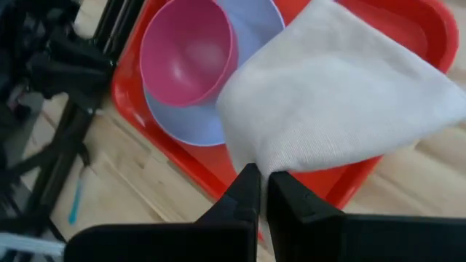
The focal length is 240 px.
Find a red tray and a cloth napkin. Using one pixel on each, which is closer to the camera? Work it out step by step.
Red tray: pixel (204, 163), depth ≈ 38.8 cm
Cloth napkin: pixel (333, 97), depth ≈ 12.1 cm
Compare the depths: 12.1 < 38.8
Answer: cloth napkin
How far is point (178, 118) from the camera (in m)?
0.38
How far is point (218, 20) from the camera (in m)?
0.32
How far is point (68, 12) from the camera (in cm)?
35.1
